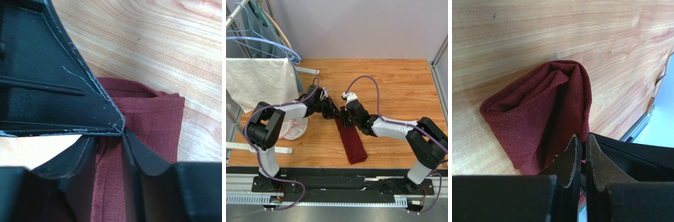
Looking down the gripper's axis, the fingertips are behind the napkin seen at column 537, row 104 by 0.018 metres.
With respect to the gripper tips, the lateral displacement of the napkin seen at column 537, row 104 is 0.034 metres left.
